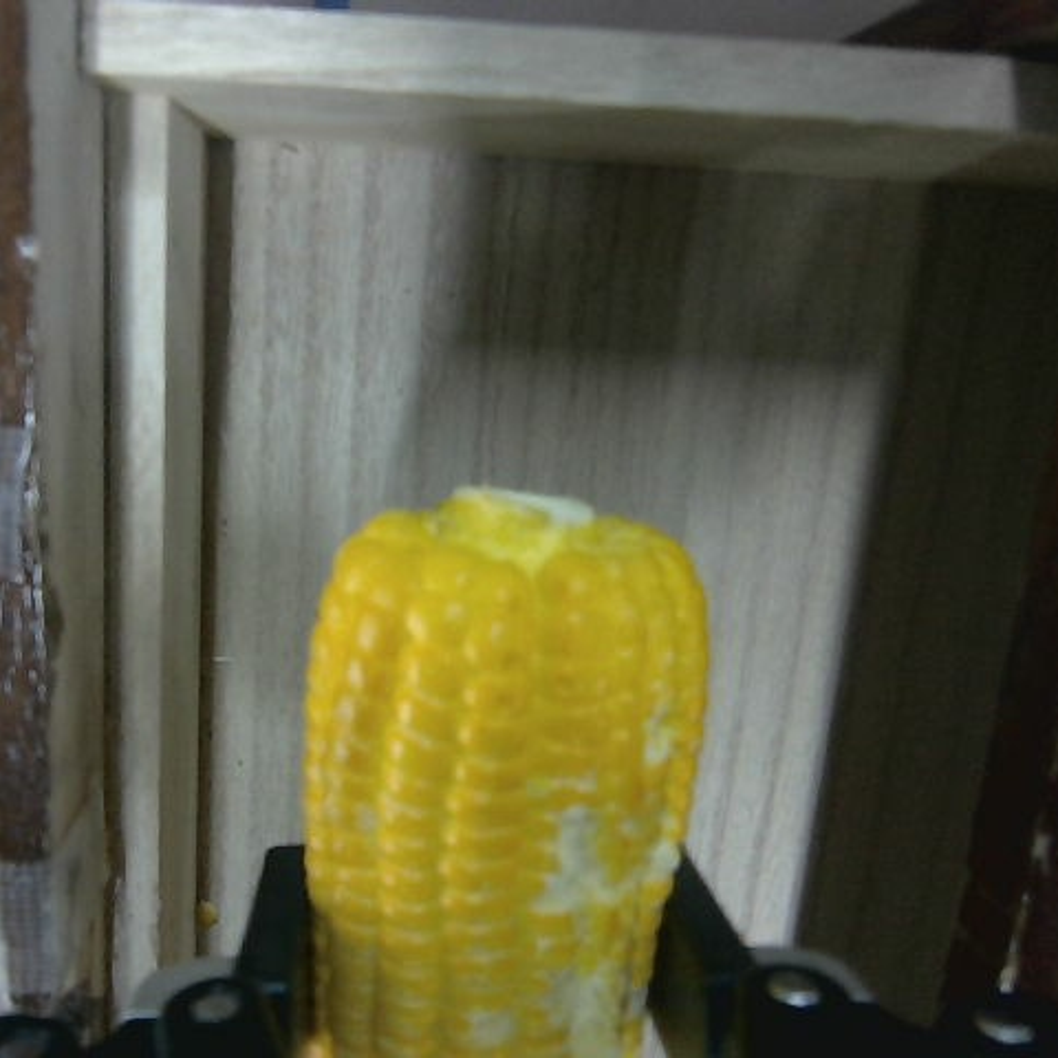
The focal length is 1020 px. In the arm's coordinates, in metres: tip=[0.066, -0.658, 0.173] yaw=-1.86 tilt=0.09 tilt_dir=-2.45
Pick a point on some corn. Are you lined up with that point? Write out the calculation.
Corn: at (510, 649)
Where the gripper would land: (471, 899)
Error right in the picture ≈ 0.001 m
Error up in the picture ≈ 0.049 m
Picture right, in the arm's axes = (cos(yaw), sin(yaw)) = (cos(-1.86), sin(-1.86)) = (-0.285, -0.958)
Picture up, in the arm's axes = (-sin(yaw), cos(yaw)) = (0.958, -0.285)
Move = error right · picture right + error up · picture up = 0.001 · (-0.285, -0.958) + 0.049 · (0.958, -0.285) = (0.047, -0.015) m
New position = tip + move = (0.066, -0.658) + (0.047, -0.015) = (0.113, -0.673) m
Length of the move = √(0.047² + (-0.015)²) = 0.049 m
Lined up (within 0.02 m)? 0.049 ≥ 0.02, so no
